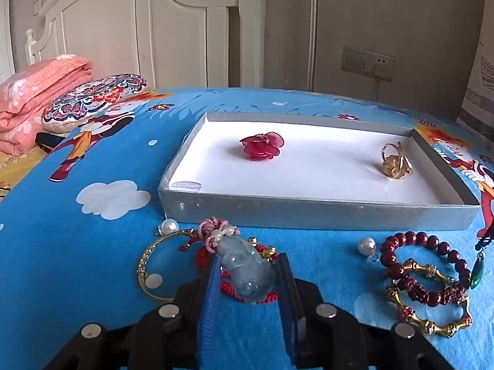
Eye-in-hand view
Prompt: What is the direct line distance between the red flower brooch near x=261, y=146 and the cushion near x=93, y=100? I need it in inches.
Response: About 23.8 in

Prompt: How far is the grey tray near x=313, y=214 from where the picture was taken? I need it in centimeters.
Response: About 19.4 cm

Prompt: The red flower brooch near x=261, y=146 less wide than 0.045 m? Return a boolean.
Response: True

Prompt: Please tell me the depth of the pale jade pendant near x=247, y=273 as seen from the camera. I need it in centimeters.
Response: About 11.2 cm

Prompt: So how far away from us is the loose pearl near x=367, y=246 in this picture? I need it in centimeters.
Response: About 17.7 cm

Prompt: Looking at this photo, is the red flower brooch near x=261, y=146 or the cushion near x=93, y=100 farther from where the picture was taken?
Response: The cushion

